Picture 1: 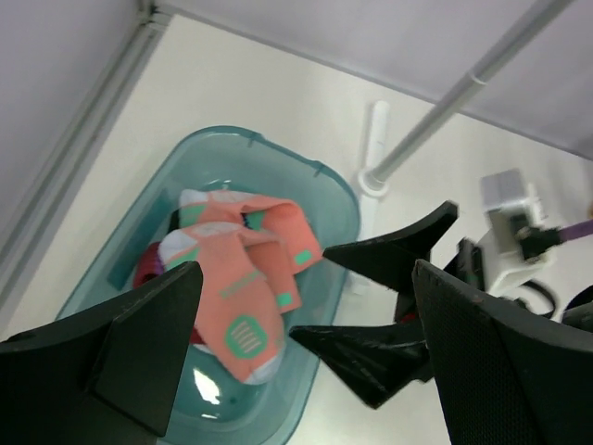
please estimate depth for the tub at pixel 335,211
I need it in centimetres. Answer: 47.0
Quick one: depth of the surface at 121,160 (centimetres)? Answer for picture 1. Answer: 50.6
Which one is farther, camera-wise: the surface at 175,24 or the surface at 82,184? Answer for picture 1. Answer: surface at 175,24
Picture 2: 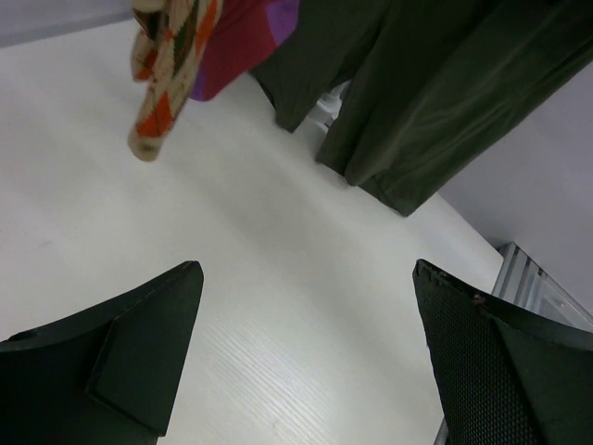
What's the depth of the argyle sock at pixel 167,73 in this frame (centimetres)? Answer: 25.4
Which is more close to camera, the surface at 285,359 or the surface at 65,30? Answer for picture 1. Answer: surface at 285,359
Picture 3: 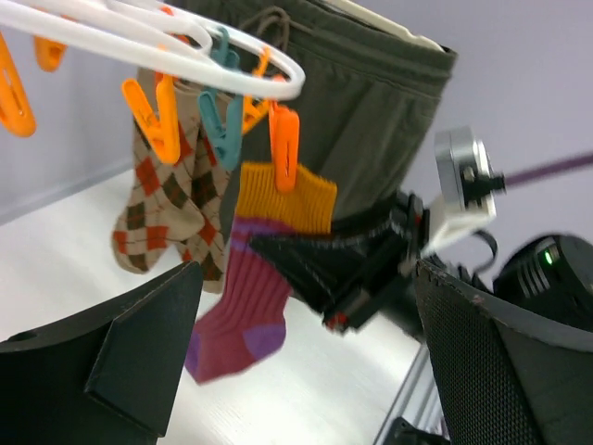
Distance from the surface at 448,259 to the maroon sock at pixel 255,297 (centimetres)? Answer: 45.1
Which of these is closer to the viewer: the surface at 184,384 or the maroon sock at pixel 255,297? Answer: maroon sock at pixel 255,297
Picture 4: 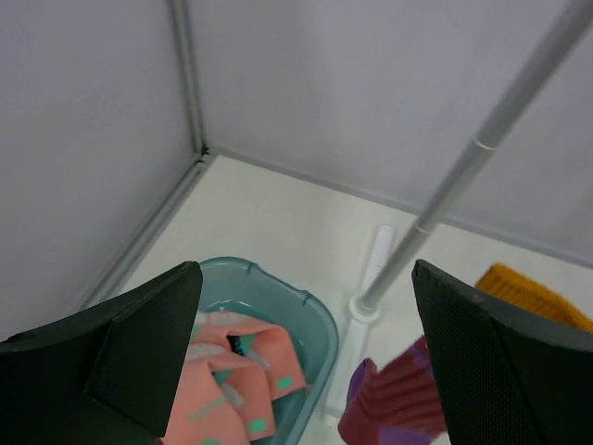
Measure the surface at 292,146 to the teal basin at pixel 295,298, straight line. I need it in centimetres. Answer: 36.4
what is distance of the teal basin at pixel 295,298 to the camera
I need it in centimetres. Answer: 53.4
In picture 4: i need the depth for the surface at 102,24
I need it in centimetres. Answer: 47.9
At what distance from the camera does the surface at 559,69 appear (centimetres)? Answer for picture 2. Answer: 36.3
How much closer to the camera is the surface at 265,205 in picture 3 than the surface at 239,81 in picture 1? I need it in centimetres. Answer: 35.1
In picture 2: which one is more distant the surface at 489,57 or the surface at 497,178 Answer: surface at 497,178
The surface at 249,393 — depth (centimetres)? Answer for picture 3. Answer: 56.2
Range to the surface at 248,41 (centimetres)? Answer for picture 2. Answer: 35.4
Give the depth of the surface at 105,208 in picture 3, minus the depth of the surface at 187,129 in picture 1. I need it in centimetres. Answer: 14.5
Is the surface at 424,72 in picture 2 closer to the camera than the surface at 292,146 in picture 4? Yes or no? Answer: yes
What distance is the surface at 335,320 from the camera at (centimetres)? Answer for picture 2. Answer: 44.9
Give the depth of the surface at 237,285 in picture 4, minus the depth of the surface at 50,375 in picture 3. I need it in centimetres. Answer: 49.9
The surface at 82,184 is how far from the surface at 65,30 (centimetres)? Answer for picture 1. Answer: 20.5
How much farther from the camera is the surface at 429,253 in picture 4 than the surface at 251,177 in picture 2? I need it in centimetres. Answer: 20.8
